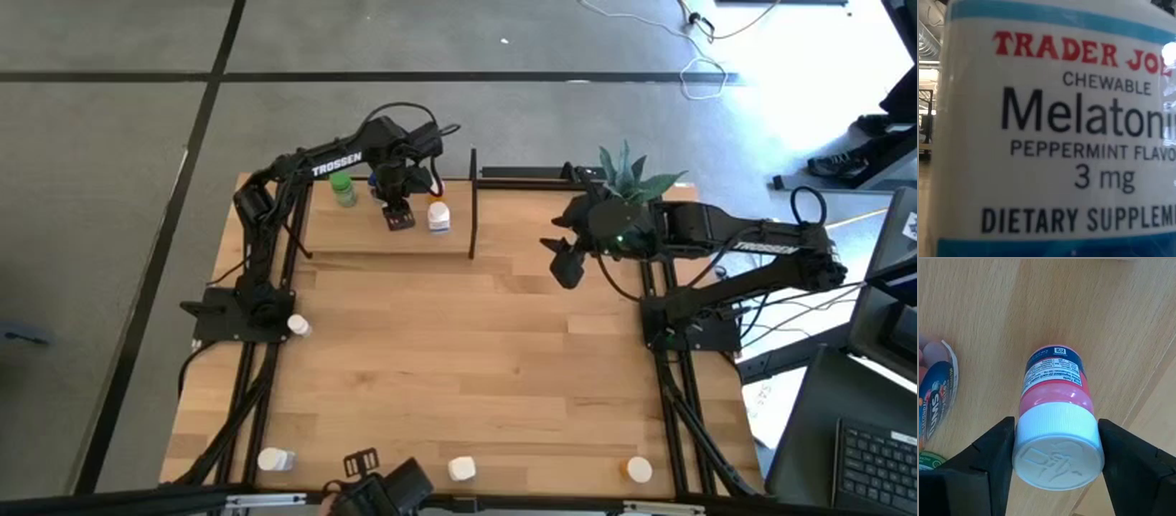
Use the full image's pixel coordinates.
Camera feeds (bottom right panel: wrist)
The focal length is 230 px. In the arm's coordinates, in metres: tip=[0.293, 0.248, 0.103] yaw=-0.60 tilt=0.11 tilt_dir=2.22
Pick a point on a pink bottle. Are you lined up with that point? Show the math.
Pink bottle: pixel (1056, 430)
Where the gripper would land: (1059, 429)
Gap right in the image ≈ -0.002 m
Gap up in the image ≈ 0.011 m
Image right, in the arm's axes = (cos(yaw), sin(yaw)) = (cos(-0.60), sin(-0.60)) = (0.825, -0.565)
Image up, in the arm's axes = (-sin(yaw), cos(yaw)) = (0.565, 0.825)
Move = gap right × image right + gap up × image up = -0.002 × (0.825, -0.565) + 0.011 × (0.565, 0.825) = (0.005, 0.010) m
Goal = tip + move = (0.293, 0.248) + (0.005, 0.010) = (0.298, 0.258) m
Distance to move = √(0.005² + 0.010²) = 0.011 m
Lined up (within 0.02 m)? 0.011 < 0.02, so yes
